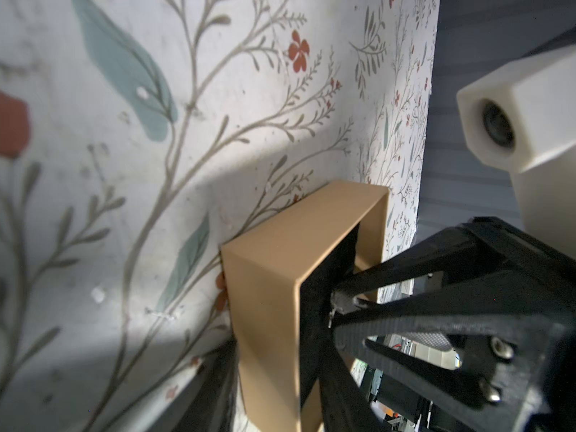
1. Is the spot at pixel 427,29 more in the foreground than the spot at pixel 442,148?
Yes.
2. In terms of depth, which comes first from the camera: the spot at pixel 251,302 or the spot at pixel 316,134?
spot at pixel 251,302
3. Report the depth value at the spot at pixel 415,377. Answer in centimetres. Digits only.
10.9
4. What distance separates the spot at pixel 253,196 from the camera in centimetres? Digits only.
9.1
5. distance camera the spot at pixel 498,282
Answer in centimetres. Digits only.
9.9
